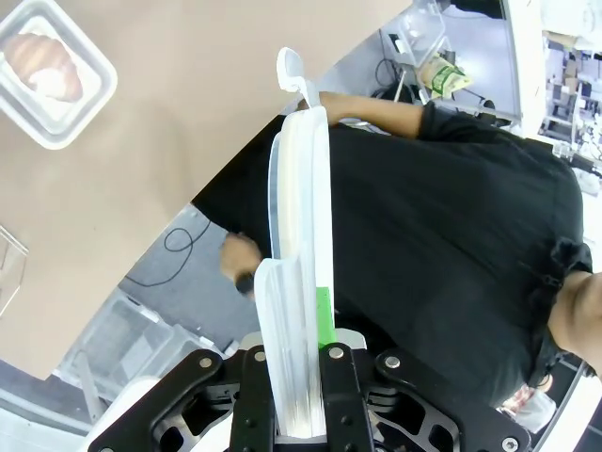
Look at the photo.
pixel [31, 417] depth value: 1.21 m
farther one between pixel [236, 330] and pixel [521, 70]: pixel [236, 330]
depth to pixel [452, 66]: 1.83 m
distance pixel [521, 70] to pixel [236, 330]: 2.21 m
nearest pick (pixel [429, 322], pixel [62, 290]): pixel [429, 322]
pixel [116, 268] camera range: 0.50 m
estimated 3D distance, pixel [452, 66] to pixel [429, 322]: 2.01 m
